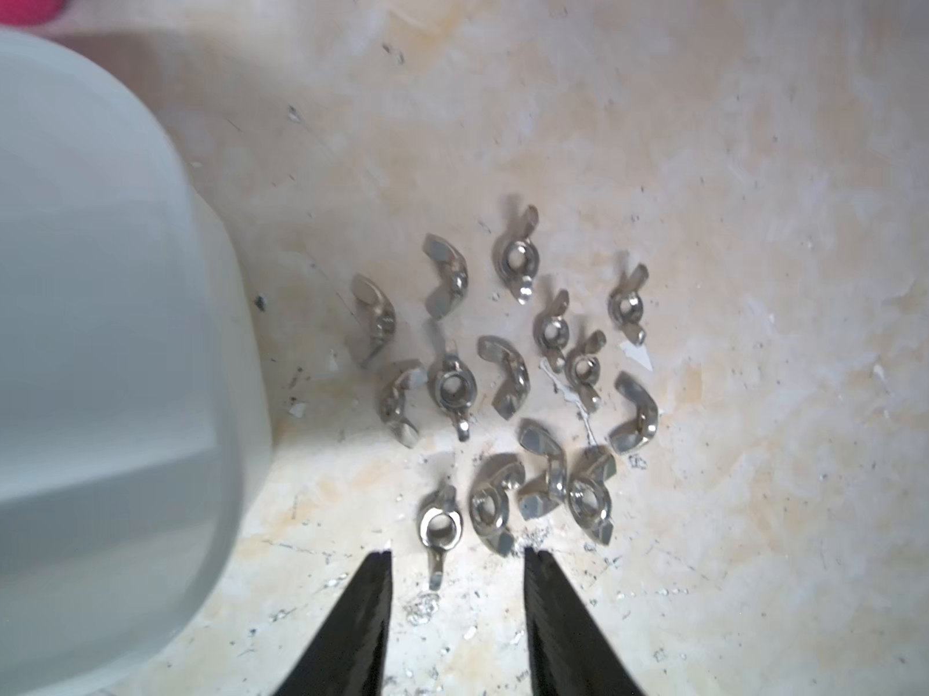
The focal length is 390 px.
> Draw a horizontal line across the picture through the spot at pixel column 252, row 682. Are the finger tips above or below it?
above
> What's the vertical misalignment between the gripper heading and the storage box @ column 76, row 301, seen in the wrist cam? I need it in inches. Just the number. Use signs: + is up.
1.3
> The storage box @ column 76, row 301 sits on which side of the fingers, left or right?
left
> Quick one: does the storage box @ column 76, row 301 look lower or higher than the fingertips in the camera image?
higher
